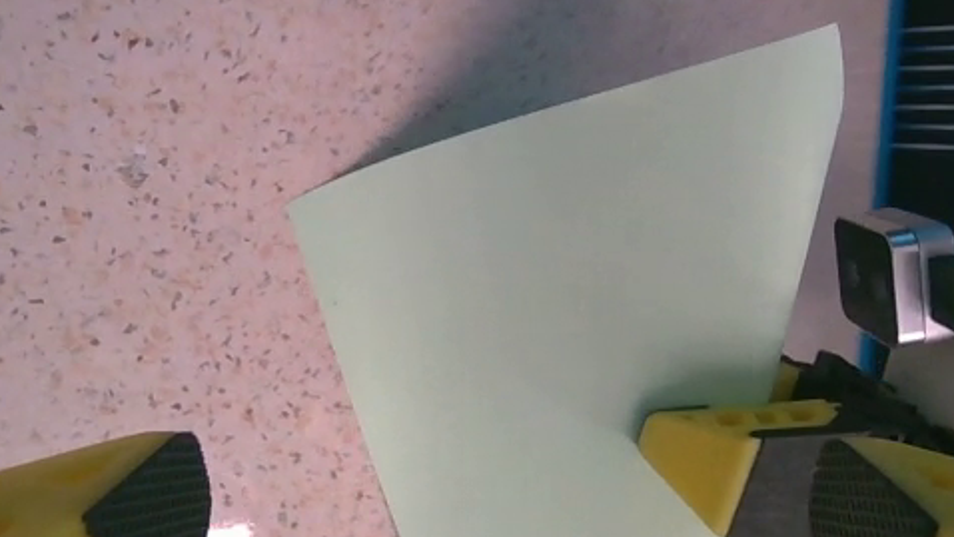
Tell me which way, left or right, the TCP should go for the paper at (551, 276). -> right
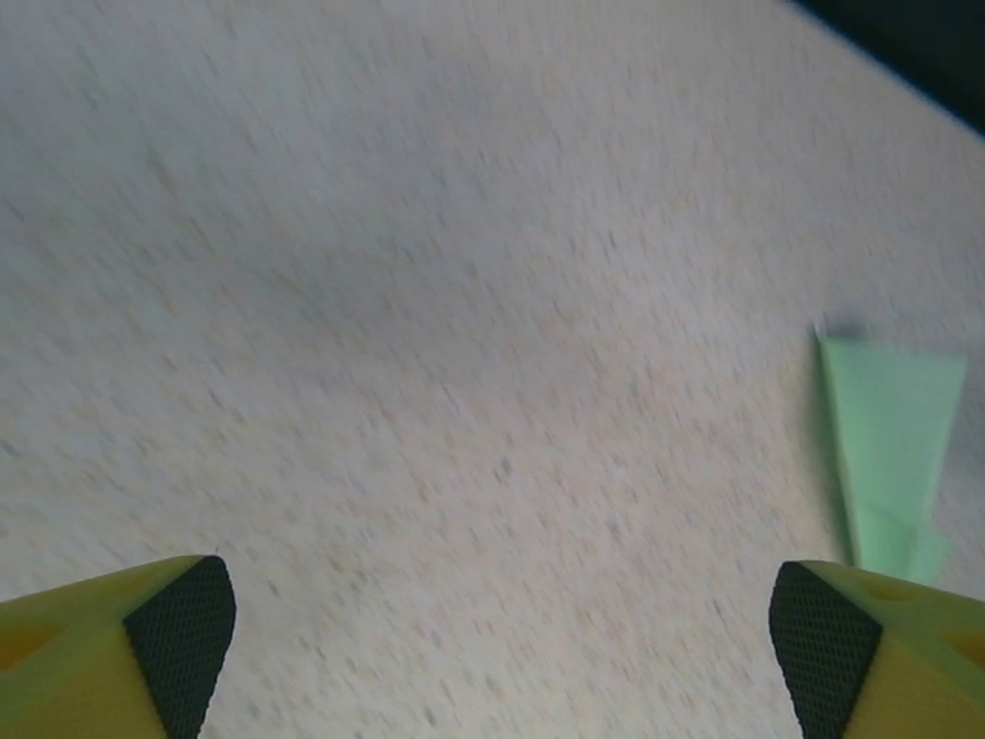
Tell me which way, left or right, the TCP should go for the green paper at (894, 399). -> right
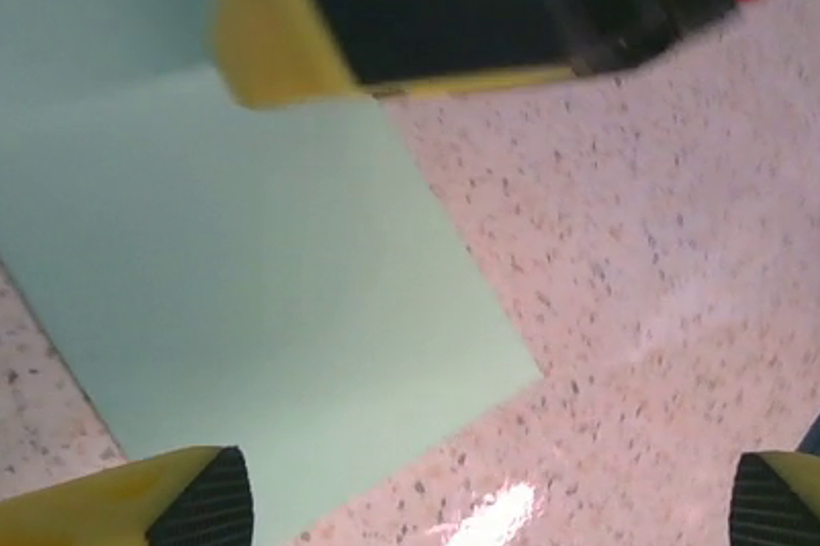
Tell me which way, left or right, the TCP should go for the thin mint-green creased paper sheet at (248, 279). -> left
